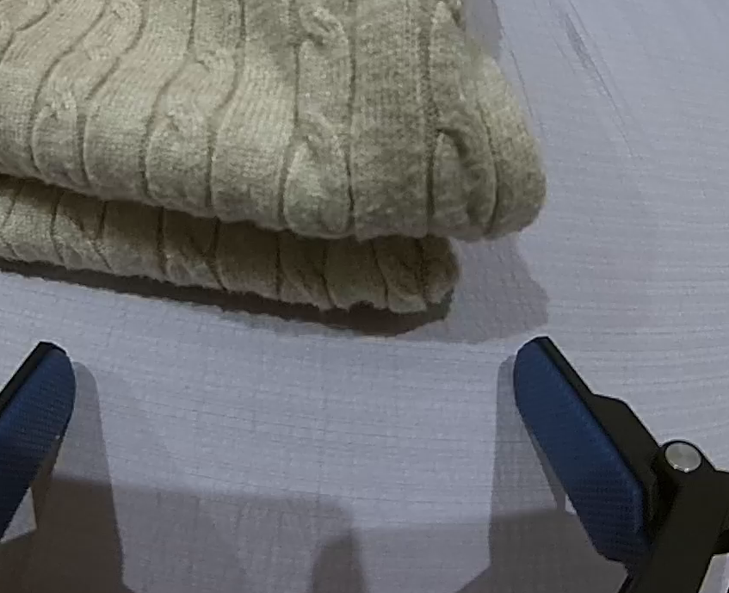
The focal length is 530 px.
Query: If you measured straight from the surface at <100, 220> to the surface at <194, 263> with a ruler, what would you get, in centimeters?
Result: 2.6
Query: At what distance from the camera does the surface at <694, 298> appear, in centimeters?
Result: 15.7
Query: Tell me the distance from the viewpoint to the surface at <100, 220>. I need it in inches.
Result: 4.6
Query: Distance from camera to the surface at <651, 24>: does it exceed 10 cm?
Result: Yes
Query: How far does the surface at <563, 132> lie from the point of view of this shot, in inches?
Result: 6.9
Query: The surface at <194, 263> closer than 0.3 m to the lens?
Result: Yes
